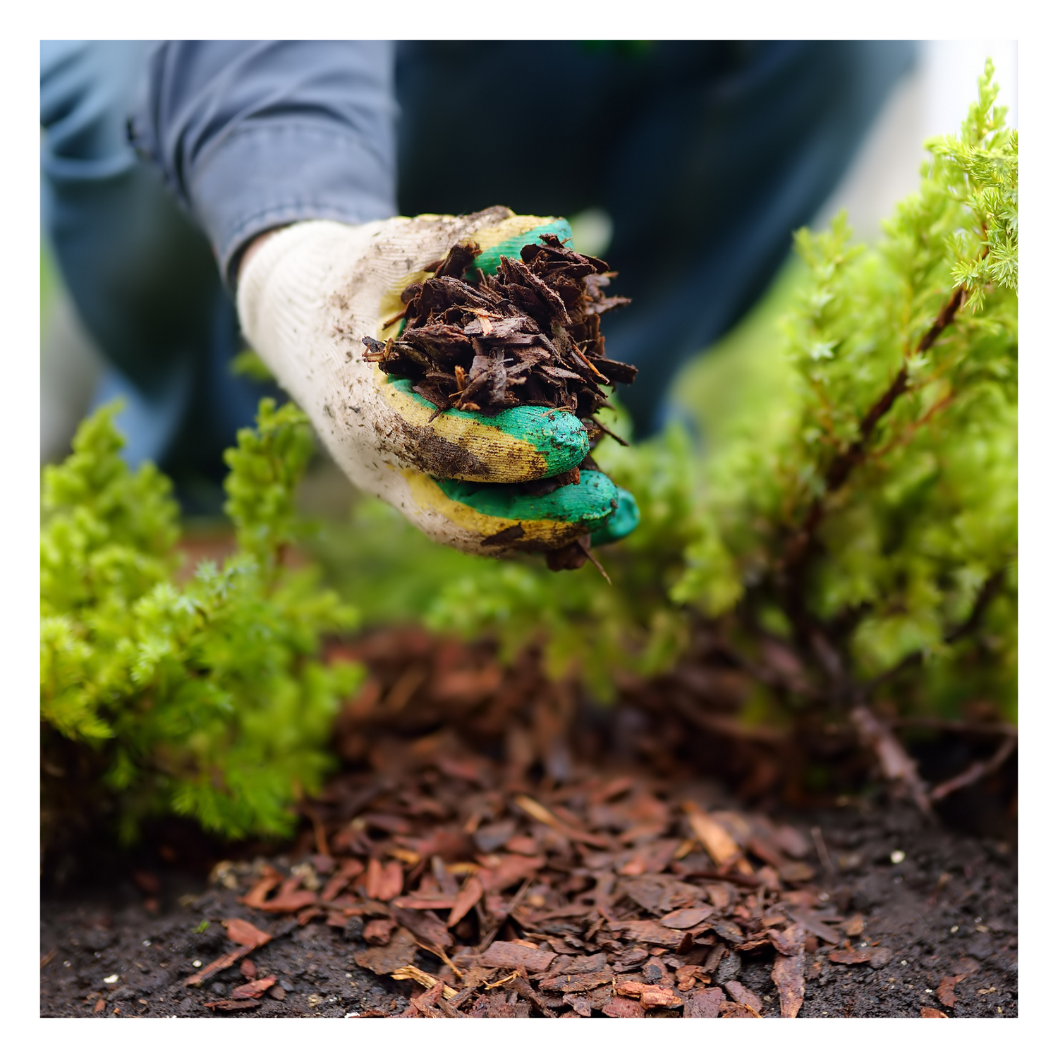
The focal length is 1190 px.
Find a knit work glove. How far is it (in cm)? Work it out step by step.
Location: (393, 419)
Edge pixels: (279, 232), (562, 546)
Size in pixels = √((562 − 279)² + (546 − 232)²) = 423 px
True size ≈ 13.5 cm
Distance from the camera = focal length × true size / size in pixels = 1190 × 13.5 / 423 = 38.0 cm
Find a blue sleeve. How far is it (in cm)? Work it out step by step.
Location: (270, 132)
Edge pixels: (130, 130), (395, 137)
Size in pixels = √((395 − 130)² + (137 − 130)²) = 265 px
True size ≈ 10.2 cm
Distance from the camera = focal length × true size / size in pixels = 1190 × 10.2 / 265 = 45.8 cm
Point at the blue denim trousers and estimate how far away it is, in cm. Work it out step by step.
Location: (448, 149)
Edge pixels: (48, 226), (860, 137)
Size in pixels = √((860 − 48)² + (226 − 137)²) = 817 px
True size ≈ 43.2 cm
Distance from the camera = focal length × true size / size in pixels = 1190 × 43.2 / 817 = 62.9 cm
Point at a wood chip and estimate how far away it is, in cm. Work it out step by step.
Location: (791, 973)
Edge pixels: (787, 1017), (795, 922)
Size in pixels = √((795 − 787)² + (1017 − 922)²) = 95 px
True size ≈ 3.1 cm
Distance from the camera = focal length × true size / size in pixels = 1190 × 3.1 / 95 = 38.8 cm
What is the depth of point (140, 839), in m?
0.476
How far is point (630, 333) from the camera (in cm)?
73.9
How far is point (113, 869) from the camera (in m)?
0.467
